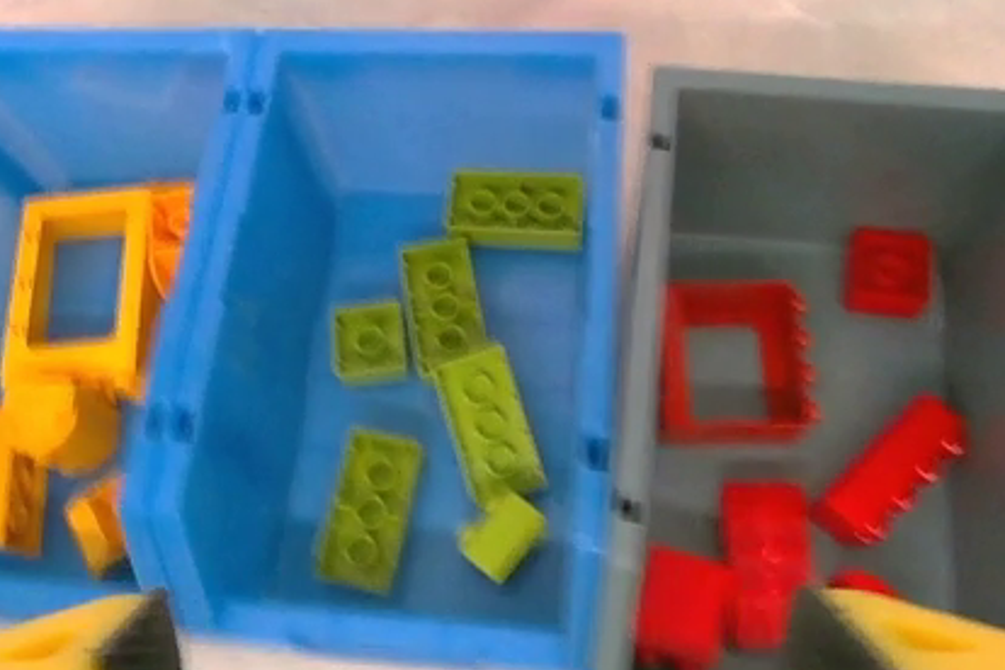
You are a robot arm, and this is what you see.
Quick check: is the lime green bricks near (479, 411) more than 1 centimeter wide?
Yep.
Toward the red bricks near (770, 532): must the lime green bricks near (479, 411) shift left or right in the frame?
Right.
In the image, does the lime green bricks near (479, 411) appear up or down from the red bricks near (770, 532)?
Up.
